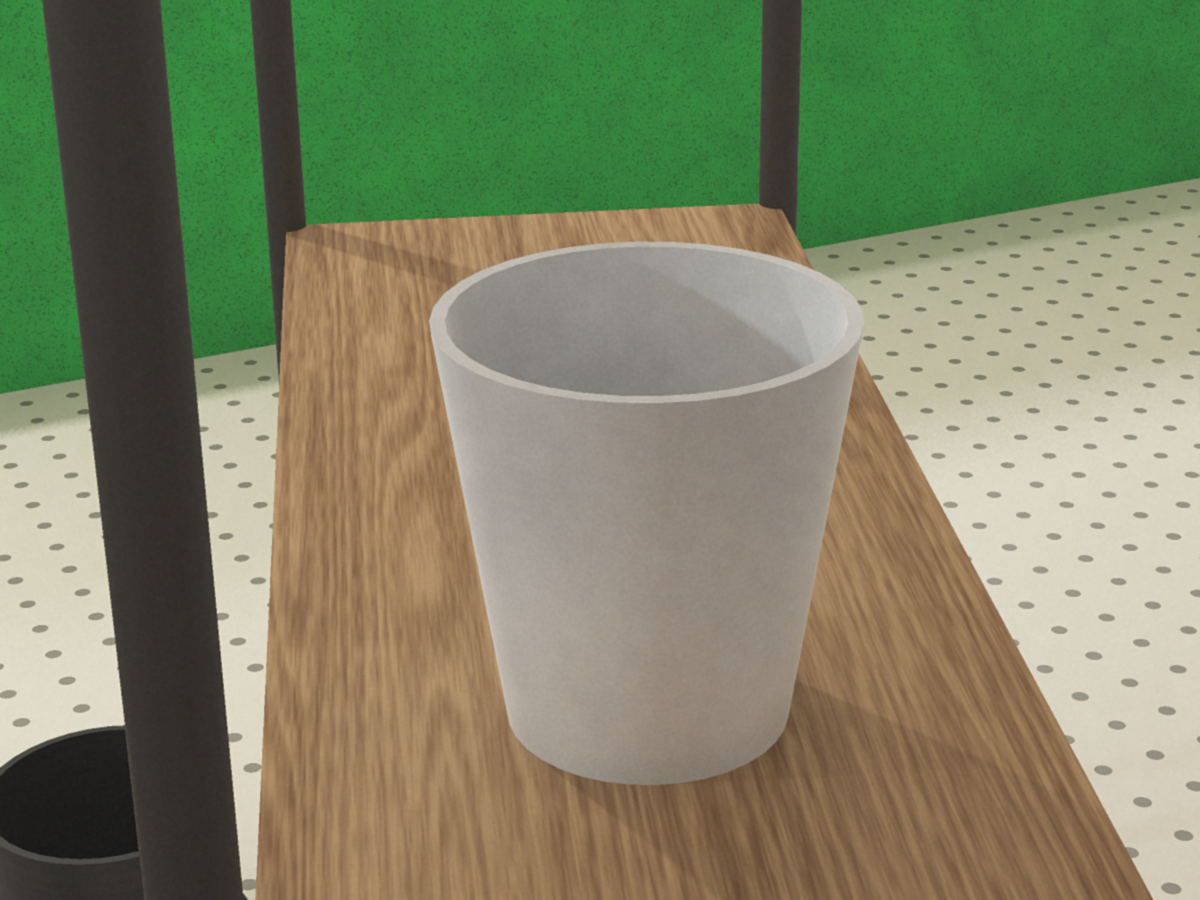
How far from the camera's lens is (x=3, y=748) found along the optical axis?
1.00 m

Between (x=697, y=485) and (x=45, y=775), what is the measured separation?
1.631ft

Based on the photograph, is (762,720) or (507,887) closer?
(507,887)

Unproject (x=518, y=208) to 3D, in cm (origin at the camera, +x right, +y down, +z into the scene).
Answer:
(-5.0, -14.9, 144.6)

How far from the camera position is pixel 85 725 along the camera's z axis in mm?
1017

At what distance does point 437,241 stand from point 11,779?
26.2 cm

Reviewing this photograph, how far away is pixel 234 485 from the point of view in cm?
123.3

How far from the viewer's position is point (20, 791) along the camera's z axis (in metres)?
0.84

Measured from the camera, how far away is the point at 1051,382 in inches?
52.91

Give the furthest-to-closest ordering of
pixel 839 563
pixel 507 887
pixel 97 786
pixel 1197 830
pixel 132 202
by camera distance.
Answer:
pixel 1197 830 → pixel 97 786 → pixel 839 563 → pixel 507 887 → pixel 132 202

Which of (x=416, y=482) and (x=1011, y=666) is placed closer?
(x=1011, y=666)

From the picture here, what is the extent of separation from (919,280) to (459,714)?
105.5 centimetres

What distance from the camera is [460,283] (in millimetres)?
461

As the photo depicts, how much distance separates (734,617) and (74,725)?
0.64m

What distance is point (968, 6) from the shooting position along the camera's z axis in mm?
1533

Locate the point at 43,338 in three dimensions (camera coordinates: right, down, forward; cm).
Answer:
(-32.1, -6.4, 134.6)

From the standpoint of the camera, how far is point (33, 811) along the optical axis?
0.85 metres

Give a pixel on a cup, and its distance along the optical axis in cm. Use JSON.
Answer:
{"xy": [647, 498], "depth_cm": 41.8}
